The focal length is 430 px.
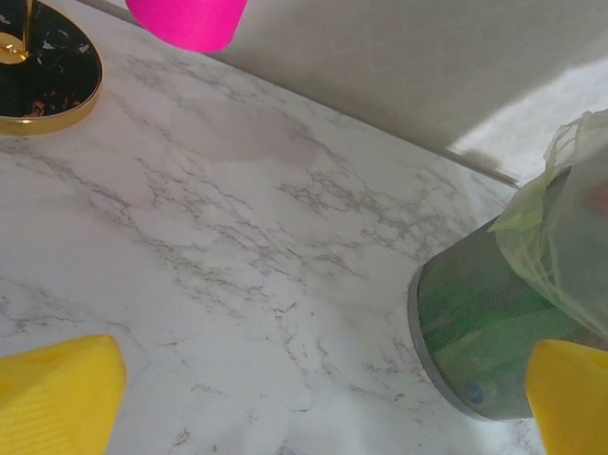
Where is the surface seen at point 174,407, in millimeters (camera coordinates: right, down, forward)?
(-99, 138, 330)

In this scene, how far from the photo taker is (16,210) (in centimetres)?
33.8

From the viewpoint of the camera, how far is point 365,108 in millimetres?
657

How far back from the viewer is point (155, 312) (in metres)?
0.357

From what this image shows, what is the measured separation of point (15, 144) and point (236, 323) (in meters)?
0.238

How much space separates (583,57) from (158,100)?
1.887ft

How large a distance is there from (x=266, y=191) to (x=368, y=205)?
0.150 metres

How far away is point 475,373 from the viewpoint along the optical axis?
0.436m

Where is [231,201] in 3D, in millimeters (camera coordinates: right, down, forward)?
(-75, -27, 449)

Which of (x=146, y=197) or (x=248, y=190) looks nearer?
(x=146, y=197)

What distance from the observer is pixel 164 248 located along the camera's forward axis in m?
0.387

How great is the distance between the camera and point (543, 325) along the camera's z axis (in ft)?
1.228

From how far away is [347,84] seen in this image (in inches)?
24.22

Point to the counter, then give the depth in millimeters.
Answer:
[245,240], 436 millimeters

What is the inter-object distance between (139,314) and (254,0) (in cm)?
37.5

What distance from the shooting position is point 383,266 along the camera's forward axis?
521mm

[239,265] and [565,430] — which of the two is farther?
[239,265]

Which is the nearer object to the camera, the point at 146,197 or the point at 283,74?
the point at 146,197
